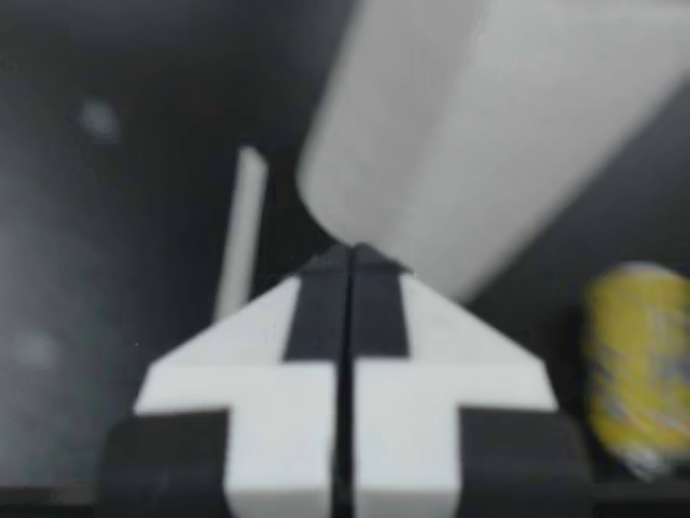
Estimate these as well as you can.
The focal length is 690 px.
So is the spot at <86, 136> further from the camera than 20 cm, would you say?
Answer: Yes.
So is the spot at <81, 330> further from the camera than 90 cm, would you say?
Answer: No.
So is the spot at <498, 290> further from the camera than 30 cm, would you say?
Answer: Yes.
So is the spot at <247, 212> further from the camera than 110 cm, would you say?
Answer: No.
